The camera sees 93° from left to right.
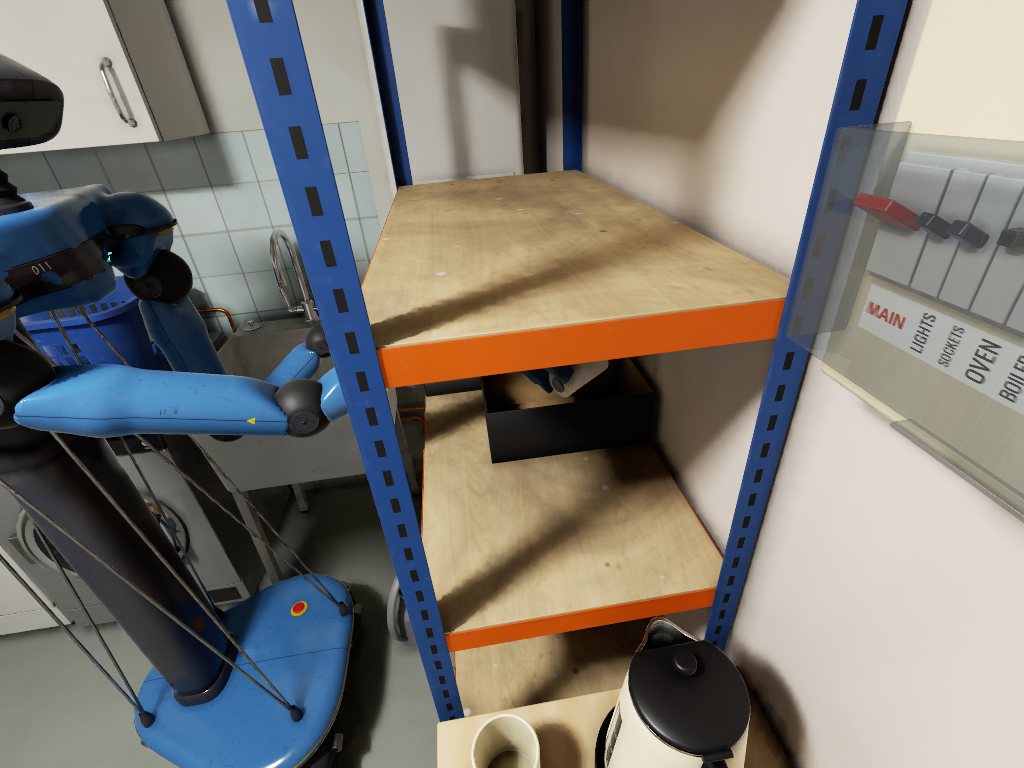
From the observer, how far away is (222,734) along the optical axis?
3.837 feet

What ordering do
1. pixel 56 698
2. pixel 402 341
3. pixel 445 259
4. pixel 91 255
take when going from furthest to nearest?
1. pixel 56 698
2. pixel 91 255
3. pixel 445 259
4. pixel 402 341

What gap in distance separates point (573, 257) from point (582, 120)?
0.72 m

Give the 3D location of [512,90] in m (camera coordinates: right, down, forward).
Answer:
(0.001, -0.810, 1.333)

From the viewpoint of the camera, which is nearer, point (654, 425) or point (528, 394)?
point (654, 425)

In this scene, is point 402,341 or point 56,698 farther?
point 56,698

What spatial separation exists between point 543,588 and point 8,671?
6.854ft

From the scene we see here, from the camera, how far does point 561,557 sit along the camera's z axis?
2.385 feet

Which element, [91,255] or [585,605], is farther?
[91,255]

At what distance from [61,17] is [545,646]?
178.1 cm

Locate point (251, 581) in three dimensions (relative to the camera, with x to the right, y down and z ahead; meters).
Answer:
(-0.966, 0.733, 1.792)

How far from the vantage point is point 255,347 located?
1.78m

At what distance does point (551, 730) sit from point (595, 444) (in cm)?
45.9

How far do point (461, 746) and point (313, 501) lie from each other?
5.847 feet

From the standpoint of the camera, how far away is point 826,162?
0.39 m

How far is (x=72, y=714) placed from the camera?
149.2 centimetres

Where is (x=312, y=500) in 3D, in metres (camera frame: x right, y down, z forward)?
(-0.920, 0.538, 2.229)

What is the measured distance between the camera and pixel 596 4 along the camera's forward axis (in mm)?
949

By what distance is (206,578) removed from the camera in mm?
1693

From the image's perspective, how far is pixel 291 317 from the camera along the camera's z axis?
6.108 ft

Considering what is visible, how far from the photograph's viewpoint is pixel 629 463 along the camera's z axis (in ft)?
2.94

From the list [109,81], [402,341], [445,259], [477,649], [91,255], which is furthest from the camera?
[109,81]

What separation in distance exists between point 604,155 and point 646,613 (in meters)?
0.87
